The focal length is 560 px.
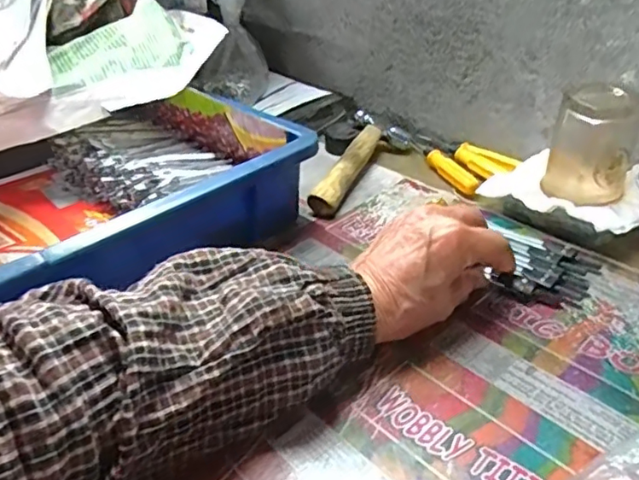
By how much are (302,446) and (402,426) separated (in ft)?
0.177

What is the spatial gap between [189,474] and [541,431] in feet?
0.596

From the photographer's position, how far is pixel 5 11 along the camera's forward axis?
565mm

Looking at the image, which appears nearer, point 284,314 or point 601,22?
point 284,314

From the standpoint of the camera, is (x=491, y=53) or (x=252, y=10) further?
(x=252, y=10)

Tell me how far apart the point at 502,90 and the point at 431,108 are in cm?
8.0

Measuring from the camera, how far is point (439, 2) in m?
0.513

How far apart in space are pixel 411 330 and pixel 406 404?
0.046 metres

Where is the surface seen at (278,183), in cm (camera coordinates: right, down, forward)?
(-3.2, -4.4, 43.7)

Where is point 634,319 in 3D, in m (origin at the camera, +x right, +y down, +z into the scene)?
(0.202, 0.051, 0.361)

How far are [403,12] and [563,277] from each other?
30.8 centimetres

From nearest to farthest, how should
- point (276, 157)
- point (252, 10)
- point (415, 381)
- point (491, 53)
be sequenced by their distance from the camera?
point (415, 381) < point (276, 157) < point (491, 53) < point (252, 10)

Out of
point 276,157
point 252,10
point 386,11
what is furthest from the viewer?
point 252,10

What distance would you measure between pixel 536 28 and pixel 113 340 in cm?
40.9

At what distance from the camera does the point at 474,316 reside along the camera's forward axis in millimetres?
370

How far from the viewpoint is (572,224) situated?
1.379 feet

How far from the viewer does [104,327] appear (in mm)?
239

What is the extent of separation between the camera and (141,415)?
0.773 feet

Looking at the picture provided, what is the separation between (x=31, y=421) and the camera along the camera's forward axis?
207mm

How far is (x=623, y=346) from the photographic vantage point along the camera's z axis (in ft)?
1.126

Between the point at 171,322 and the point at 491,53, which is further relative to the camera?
the point at 491,53

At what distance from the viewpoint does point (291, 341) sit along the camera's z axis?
0.283 m

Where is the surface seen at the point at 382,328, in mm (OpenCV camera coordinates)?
(36, 51, 323)
